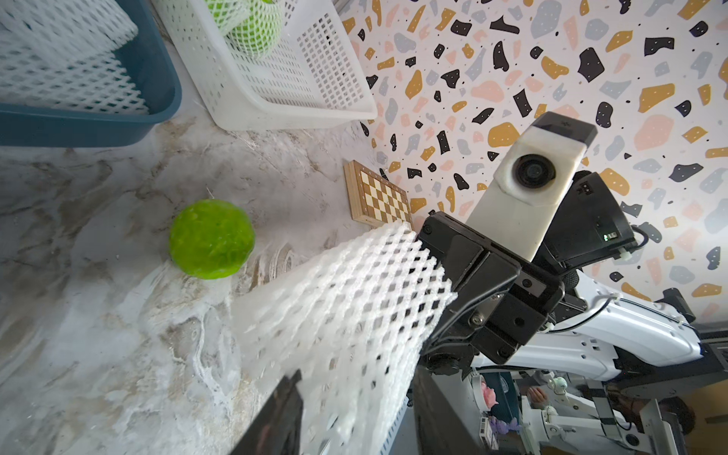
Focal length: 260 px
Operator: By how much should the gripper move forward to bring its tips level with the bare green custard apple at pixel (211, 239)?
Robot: In the gripper's forward direction, the gap from the tips to the bare green custard apple at pixel (211, 239) measures 14 cm.
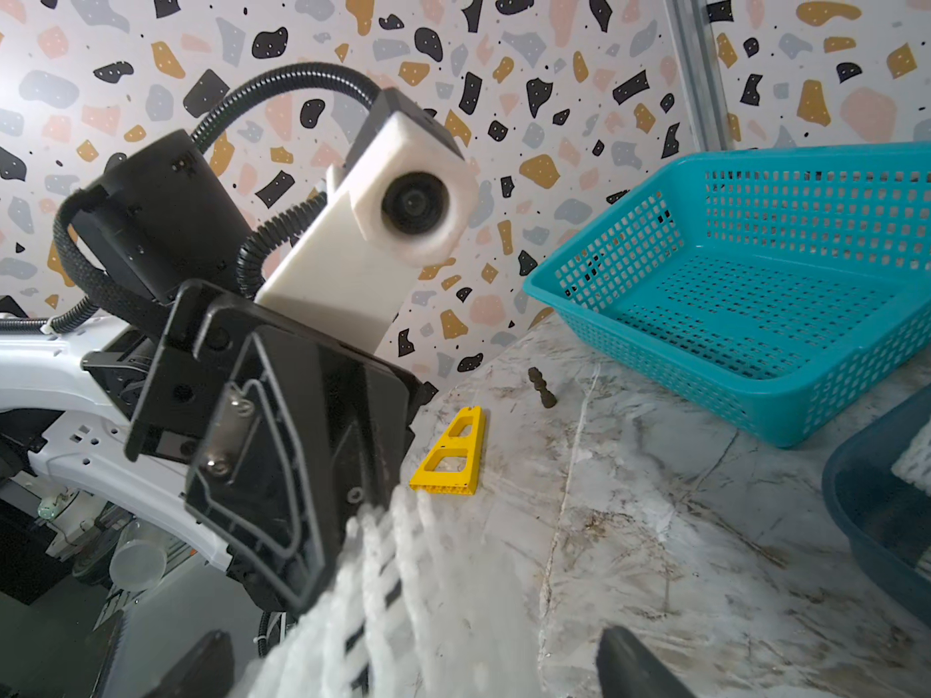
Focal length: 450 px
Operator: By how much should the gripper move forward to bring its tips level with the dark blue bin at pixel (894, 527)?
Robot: In the gripper's forward direction, the gap from the tips to the dark blue bin at pixel (894, 527) measures 16 cm.
